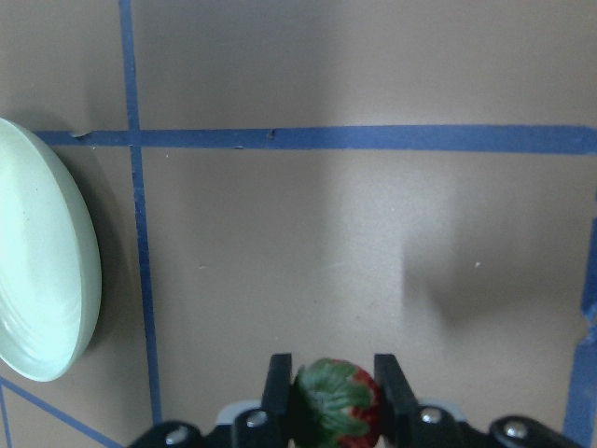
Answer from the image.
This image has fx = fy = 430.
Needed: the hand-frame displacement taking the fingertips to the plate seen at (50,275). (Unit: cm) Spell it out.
Twenty centimetres left, then zero centimetres up, then sixteen centimetres forward.
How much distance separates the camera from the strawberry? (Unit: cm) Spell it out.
Fourteen centimetres.
